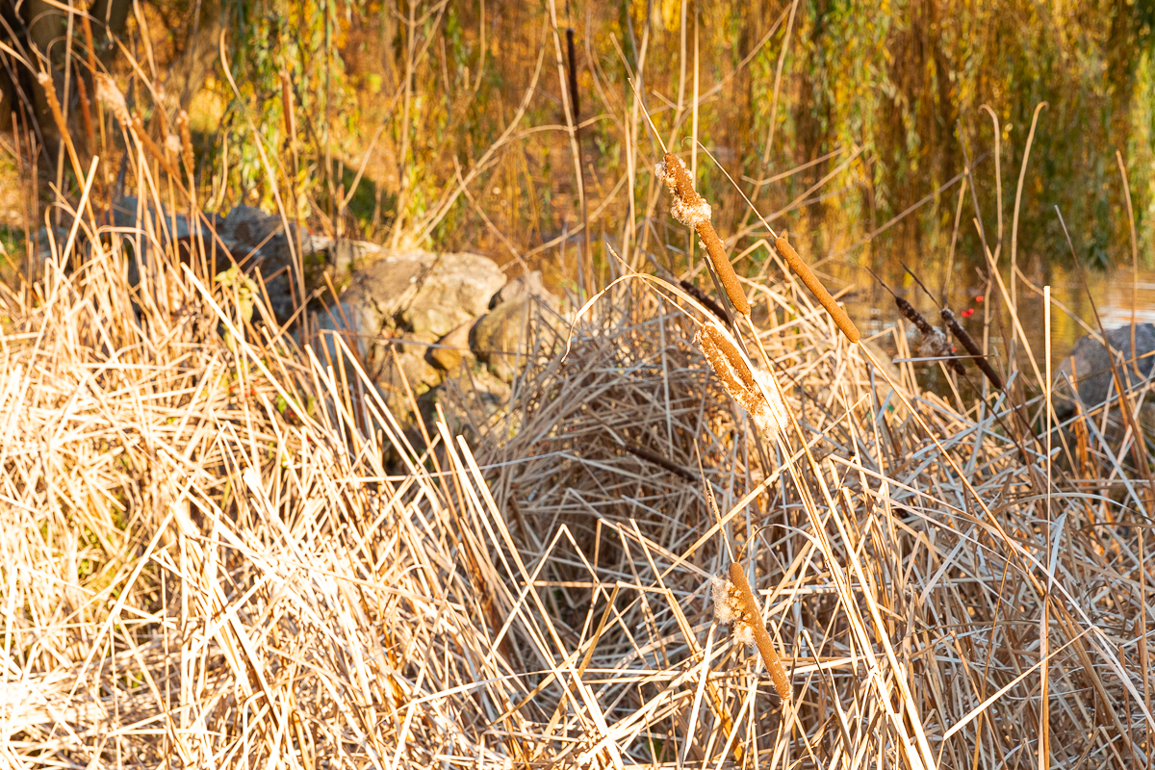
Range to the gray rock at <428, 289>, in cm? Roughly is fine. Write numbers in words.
three hundred eighty-three centimetres
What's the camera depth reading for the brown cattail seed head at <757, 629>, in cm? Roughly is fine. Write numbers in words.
one hundred thirty-five centimetres
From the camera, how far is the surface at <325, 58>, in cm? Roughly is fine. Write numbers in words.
four hundred seven centimetres
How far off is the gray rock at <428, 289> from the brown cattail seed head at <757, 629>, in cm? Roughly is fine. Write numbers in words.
two hundred sixty centimetres
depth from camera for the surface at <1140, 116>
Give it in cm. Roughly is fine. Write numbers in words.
four hundred fifty-three centimetres
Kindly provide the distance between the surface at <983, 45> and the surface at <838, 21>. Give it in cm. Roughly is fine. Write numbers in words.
seventy-one centimetres
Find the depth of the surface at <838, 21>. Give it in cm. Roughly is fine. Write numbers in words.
four hundred centimetres
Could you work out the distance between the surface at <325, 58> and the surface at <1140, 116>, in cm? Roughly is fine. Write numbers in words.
two hundred seventy-one centimetres
